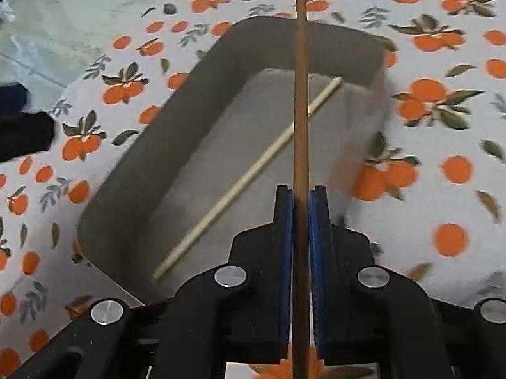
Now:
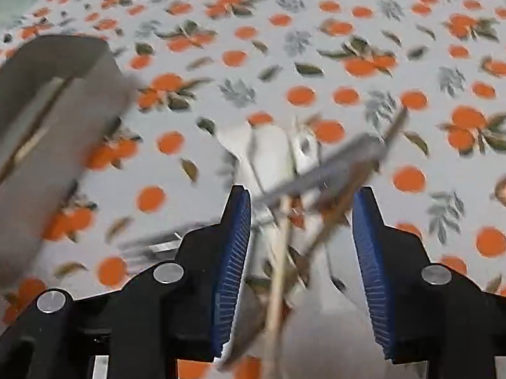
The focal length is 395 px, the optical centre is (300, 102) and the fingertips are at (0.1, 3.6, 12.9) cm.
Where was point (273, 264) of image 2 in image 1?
out of view
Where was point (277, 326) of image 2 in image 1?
out of view
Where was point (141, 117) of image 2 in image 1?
[409, 133]
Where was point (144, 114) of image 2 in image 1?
[412, 129]
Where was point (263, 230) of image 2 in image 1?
out of view
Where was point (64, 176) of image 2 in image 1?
[335, 211]
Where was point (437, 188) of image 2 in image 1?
out of view
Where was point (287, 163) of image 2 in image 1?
out of view
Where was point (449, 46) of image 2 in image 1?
out of view
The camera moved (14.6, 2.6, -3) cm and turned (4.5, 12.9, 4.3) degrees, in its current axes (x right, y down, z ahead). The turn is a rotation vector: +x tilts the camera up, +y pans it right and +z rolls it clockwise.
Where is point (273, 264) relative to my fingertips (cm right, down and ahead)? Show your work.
In image 1: out of view, so can't triangulate
Depth by eye ≈ 20.0 cm
Right of the camera ≈ -1.4 cm
Down from the camera ≈ 8.7 cm
From the fingertips = (right, down, depth) - fingertips = (-1.4, 8.7, 20.0) - (0.1, 3.6, 12.9) = (-1.5, 5.1, 7.1) cm
Between the fingers? no
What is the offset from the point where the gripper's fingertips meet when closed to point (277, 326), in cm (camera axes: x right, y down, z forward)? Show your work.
In image 1: out of view, so can't triangulate
Depth by eye ≈ 17.6 cm
Right of the camera ≈ -1.1 cm
Down from the camera ≈ 11.3 cm
From the fingertips = (right, down, depth) - fingertips = (-1.1, 11.3, 17.6) - (0.1, 3.6, 12.9) = (-1.2, 7.7, 4.7) cm
Between the fingers? no
